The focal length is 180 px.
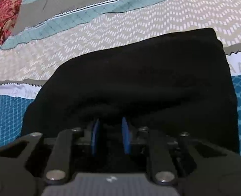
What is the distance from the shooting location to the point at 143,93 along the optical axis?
0.148 meters

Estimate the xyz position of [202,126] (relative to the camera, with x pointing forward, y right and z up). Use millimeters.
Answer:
(131, 62, -23)

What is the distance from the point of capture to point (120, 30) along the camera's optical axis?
43.1cm

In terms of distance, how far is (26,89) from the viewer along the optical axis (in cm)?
40.0

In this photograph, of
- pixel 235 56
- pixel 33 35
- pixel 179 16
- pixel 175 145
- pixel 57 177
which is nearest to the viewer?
pixel 57 177

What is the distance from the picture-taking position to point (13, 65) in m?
0.573

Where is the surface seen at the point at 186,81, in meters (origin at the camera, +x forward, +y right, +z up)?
(0.152, 0.056, 0.013)

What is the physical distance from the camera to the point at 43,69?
438 millimetres

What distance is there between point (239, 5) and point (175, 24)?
15.4 cm

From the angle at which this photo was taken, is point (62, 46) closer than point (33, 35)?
Yes

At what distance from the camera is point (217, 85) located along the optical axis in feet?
0.480

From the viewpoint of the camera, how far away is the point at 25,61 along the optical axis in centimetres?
55.5

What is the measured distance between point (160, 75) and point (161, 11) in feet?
1.054

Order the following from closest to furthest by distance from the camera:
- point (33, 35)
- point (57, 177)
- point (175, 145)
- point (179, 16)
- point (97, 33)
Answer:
point (57, 177) → point (175, 145) → point (179, 16) → point (97, 33) → point (33, 35)

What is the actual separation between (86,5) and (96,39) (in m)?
0.253

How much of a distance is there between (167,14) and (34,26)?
24.50 inches

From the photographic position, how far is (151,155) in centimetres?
7.4

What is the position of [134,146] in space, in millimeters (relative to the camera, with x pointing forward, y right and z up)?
(95, 8, -25)

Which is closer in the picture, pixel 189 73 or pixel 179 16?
pixel 189 73

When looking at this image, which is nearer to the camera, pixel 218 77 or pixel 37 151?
pixel 37 151

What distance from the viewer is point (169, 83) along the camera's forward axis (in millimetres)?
154

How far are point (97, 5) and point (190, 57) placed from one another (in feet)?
1.711

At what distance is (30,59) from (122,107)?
51.3cm
